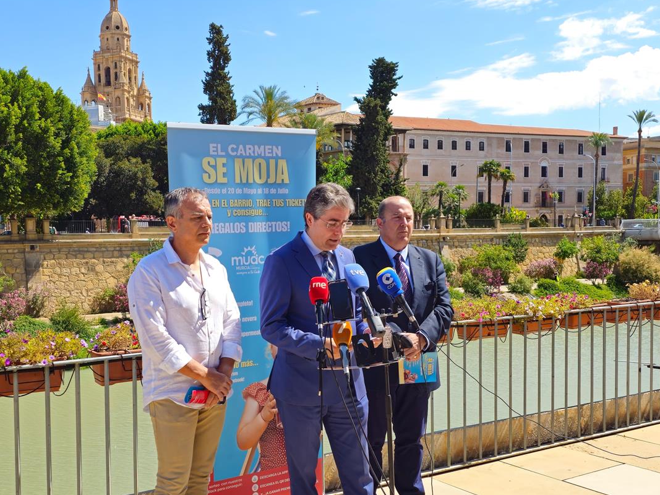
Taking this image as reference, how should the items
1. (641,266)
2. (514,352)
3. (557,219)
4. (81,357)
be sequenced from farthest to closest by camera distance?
(557,219) > (641,266) > (514,352) > (81,357)

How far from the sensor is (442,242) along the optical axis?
39.2 metres

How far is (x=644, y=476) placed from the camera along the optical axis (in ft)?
15.3

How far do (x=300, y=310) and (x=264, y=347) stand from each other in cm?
78

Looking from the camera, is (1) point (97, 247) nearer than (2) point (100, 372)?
No

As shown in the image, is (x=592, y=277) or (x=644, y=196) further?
(x=644, y=196)

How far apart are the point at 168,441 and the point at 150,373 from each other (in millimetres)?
281

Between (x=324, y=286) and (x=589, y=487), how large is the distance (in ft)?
8.64

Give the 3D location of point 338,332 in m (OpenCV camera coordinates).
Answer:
(0.03, 0.32, 2.77)

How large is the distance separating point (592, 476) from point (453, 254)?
35163 mm

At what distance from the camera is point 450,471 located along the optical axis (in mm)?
4724

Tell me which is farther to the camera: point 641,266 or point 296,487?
point 641,266

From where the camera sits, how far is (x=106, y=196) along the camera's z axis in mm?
41279

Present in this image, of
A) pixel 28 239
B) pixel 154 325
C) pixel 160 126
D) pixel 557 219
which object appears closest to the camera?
pixel 154 325

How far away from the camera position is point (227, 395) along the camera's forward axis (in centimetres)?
295

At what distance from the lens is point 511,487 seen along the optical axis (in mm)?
4442

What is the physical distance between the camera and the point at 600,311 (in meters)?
5.86

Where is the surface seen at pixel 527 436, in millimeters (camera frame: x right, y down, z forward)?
(1390, 1337, 5221)

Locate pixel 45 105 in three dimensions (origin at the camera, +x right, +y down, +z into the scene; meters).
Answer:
(-10.61, -5.29, 26.72)

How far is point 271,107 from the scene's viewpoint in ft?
133

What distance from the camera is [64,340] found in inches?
138

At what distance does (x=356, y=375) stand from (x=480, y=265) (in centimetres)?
3359

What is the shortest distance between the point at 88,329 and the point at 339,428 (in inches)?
815
